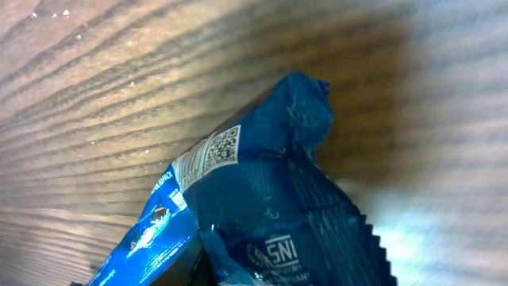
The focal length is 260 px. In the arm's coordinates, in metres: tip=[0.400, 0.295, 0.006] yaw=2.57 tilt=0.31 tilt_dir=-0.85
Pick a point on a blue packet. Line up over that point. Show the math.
Blue packet: at (246, 199)
Spot straight below the gripper: (261, 214)
Gap right in the image: about 0.005 m (measured parallel to the ground, though from here the point appears left of the landing spot)
Gap up in the image: about 0.028 m
Image right, in the arm's axes = (cos(yaw), sin(yaw)) = (cos(2.57), sin(2.57)) = (-0.841, 0.541)
Image up, in the arm's axes = (-sin(yaw), cos(yaw)) = (-0.541, -0.841)
Move = gap right * image right + gap up * image up = 0.005 * (-0.841, 0.541) + 0.028 * (-0.541, -0.841) = (-0.019, -0.021) m
Target = tip + move = (0.400, 0.295) + (-0.019, -0.021) = (0.381, 0.274) m
Distance to move = sqrt((-0.019)^2 + (-0.021)^2) = 0.028 m
Already lined up (within 0.02 m)? 0.028 >= 0.02, so no
